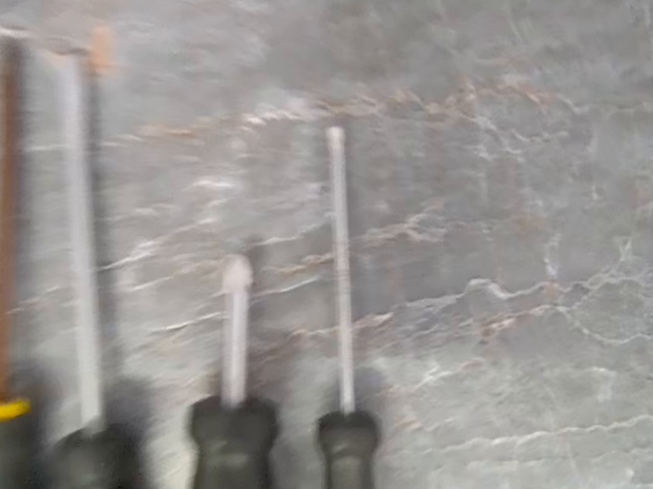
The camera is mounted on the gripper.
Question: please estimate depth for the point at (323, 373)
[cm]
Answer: Roughly 15.5 centimetres

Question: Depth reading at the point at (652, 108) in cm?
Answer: Roughly 16.0 centimetres

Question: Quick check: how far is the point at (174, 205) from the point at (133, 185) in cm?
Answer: Roughly 1.3 centimetres

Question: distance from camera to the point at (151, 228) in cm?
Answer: Roughly 15.3 centimetres

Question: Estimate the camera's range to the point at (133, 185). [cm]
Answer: Roughly 15.3 centimetres

